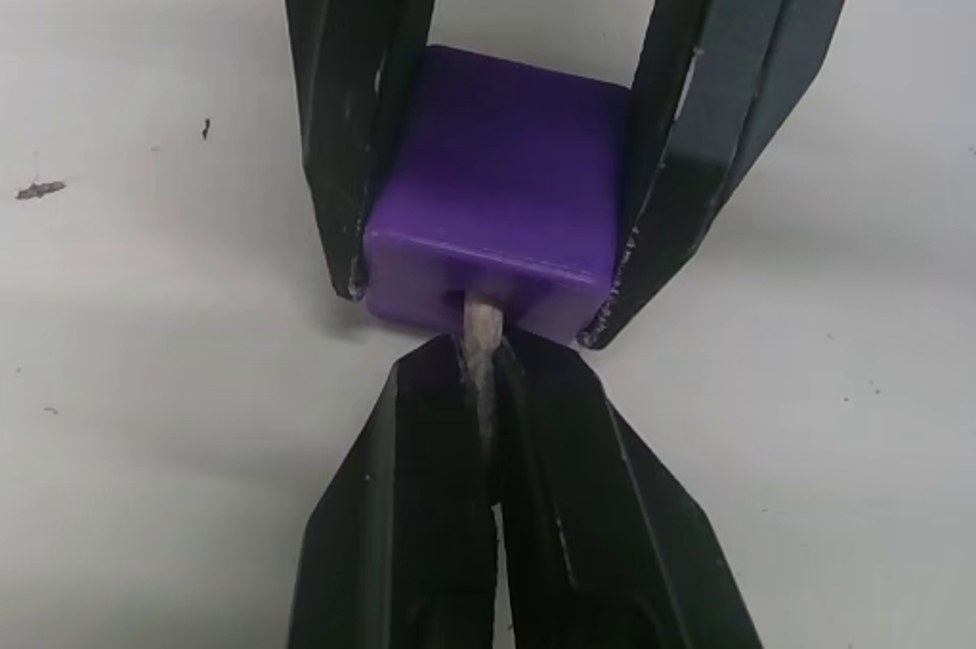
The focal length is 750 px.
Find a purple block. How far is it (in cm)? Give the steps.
Position in the image: (497, 203)
Endpoints: (480, 293), (530, 67)
Size in the image = sqrt((530 - 480)^2 + (293 - 67)^2) = 231 px
Actual size ≈ 2.9 cm
Depth = focal length * actual size / size in the image = 750 * 2.9 / 231 = 9.4 cm
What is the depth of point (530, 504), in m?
0.065
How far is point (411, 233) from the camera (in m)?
0.085
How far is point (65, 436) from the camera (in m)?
0.101
